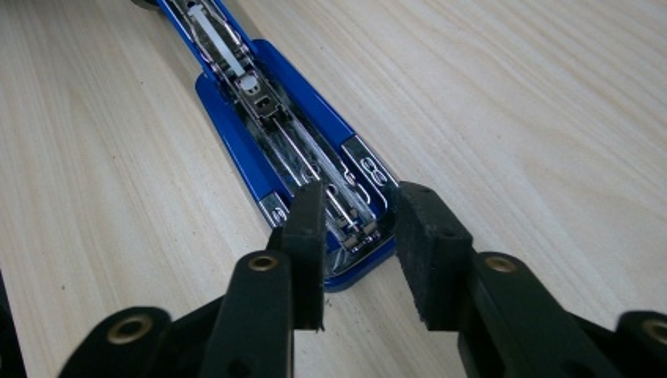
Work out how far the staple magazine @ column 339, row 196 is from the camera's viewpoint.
Maybe 140 millimetres.

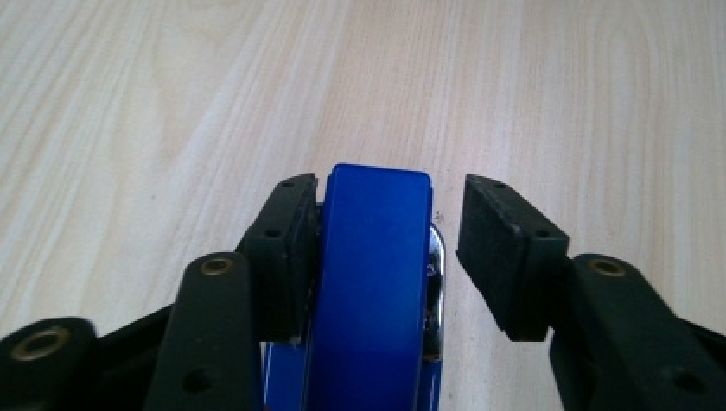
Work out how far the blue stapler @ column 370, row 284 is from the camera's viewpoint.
Maybe 84 millimetres.

